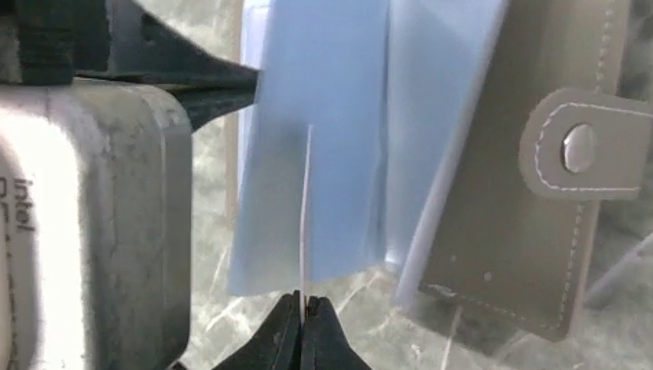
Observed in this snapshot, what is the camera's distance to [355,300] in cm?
22.8

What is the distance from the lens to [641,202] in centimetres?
15.9

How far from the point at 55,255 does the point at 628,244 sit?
15.0 centimetres

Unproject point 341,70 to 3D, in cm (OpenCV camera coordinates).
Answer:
(0.4, -3.2, 17.4)

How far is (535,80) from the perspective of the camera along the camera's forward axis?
0.174 meters

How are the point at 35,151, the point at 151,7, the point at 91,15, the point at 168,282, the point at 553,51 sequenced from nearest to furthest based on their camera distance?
the point at 35,151 → the point at 168,282 → the point at 91,15 → the point at 553,51 → the point at 151,7

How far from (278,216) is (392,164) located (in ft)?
0.135

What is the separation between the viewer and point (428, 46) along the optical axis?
185mm

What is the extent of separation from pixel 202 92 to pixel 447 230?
90mm

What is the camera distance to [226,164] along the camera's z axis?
0.269 m

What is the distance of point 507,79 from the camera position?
0.179m

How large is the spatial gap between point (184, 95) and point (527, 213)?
0.108 metres

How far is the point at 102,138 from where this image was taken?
0.202 feet

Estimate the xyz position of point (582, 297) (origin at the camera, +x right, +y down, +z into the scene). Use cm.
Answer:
(7.4, 3.3, 16.9)

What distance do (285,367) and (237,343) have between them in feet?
0.641

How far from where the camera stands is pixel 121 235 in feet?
0.218

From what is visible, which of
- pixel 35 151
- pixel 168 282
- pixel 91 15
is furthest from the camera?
pixel 91 15

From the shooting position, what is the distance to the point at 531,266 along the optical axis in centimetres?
18.1

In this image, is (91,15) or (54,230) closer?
(54,230)

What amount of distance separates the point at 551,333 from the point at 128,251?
0.478ft

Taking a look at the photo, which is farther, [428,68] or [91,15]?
[428,68]

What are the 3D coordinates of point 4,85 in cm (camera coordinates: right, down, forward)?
(-3.3, -1.0, 6.1)

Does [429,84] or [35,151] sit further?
[429,84]
